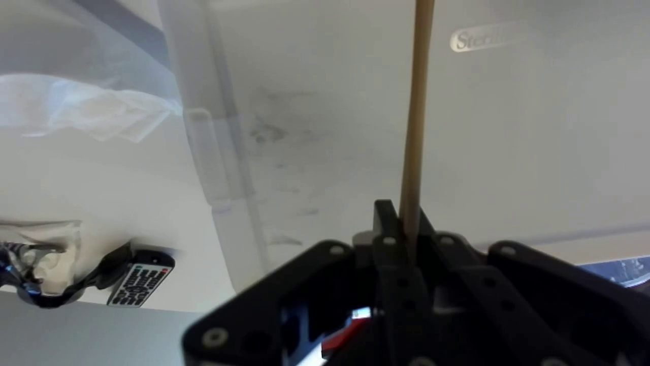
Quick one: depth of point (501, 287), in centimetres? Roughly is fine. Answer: In camera coordinates, point (501, 287) has a depth of 10 centimetres.
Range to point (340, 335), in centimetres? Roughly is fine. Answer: The distance from the camera to point (340, 335) is 12 centimetres.
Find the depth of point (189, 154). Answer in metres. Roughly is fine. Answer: The estimated depth of point (189, 154) from the camera is 0.32 metres.
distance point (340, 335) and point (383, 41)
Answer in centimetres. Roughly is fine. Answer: The segment joining point (340, 335) and point (383, 41) has a length of 14 centimetres.
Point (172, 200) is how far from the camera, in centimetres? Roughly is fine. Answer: Point (172, 200) sits 38 centimetres from the camera.
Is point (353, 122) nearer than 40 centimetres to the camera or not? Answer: Yes
